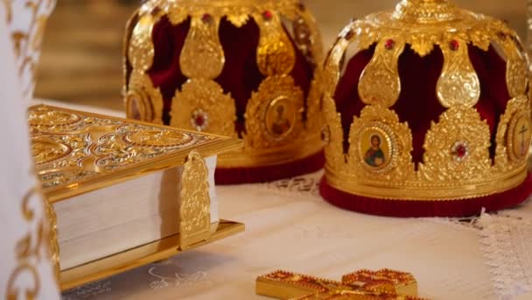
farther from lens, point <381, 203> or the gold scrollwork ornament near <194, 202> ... Point <381, 203>.
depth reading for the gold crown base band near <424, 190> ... 1.70 m.
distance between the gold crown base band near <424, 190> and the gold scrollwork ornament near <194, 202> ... 0.31 m.
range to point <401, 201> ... 1.70 m.
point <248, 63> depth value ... 1.83 m.
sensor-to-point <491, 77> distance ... 1.70 m.
